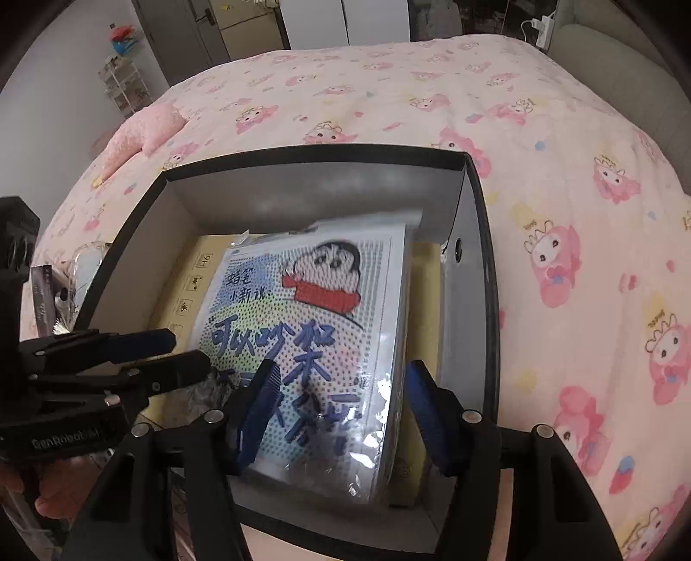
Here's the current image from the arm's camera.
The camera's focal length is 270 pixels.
- Depth check: which is nearer the camera, the spot at [563, 373] or the spot at [156, 320]?
A: the spot at [563, 373] B: the spot at [156, 320]
- A
- What is the distance between the camera and the spot at [311, 166]?
A: 5 inches B: 8 inches
- B
- Can you measure the spot at [563, 373] to the spot at [144, 307]?
A: 33 inches B: 15 inches
- B
